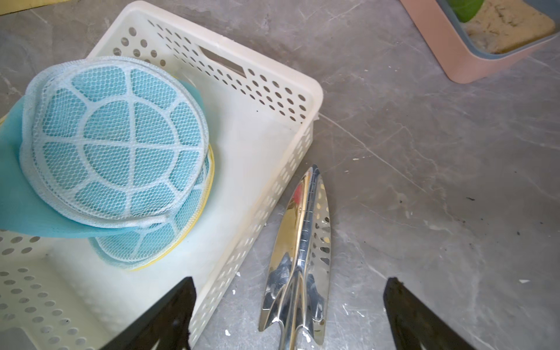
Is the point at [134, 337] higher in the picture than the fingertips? no
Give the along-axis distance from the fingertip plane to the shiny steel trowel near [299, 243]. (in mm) 94 mm
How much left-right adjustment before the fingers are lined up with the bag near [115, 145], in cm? 19.1 cm to the left
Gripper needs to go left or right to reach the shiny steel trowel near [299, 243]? right
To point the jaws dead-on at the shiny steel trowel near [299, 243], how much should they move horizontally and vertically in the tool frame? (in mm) 13 mm to the right, 64 mm down
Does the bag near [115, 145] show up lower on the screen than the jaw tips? no
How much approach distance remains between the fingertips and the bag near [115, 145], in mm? 145 mm
